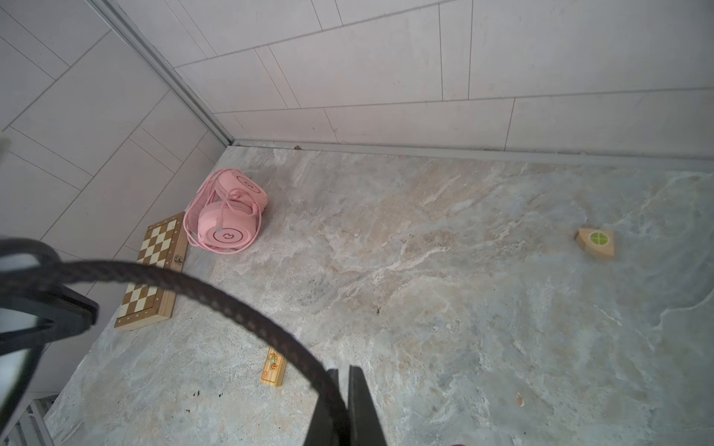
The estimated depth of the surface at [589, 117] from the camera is 33.1 centimetres.
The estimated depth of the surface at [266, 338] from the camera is 6.4 centimetres.
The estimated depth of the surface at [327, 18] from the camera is 36.8 centimetres.
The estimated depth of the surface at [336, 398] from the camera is 7.0 centimetres.
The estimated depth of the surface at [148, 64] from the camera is 59.5 centimetres.
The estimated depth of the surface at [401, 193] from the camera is 43.5 centimetres.
